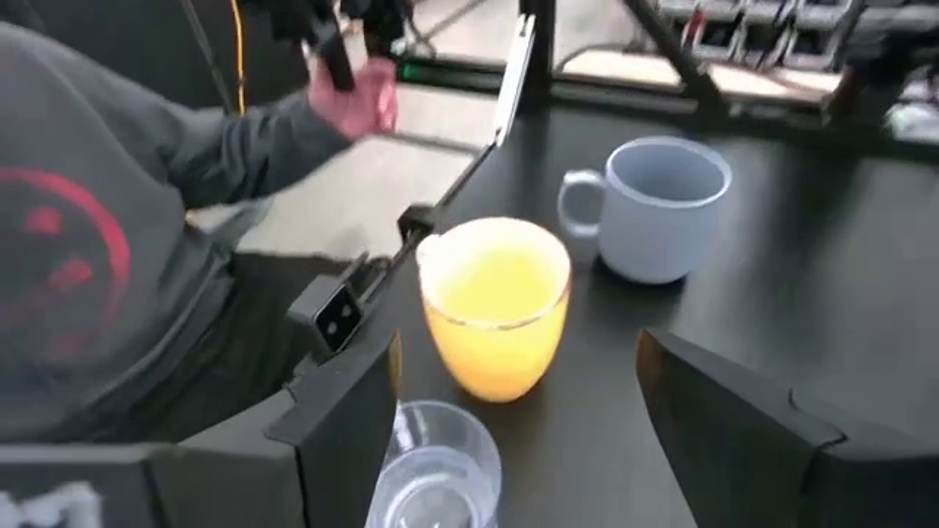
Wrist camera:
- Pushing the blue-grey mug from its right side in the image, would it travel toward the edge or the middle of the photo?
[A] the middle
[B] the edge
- A
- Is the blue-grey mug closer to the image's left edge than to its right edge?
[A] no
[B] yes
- A
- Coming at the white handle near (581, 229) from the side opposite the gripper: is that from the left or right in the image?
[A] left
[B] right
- B
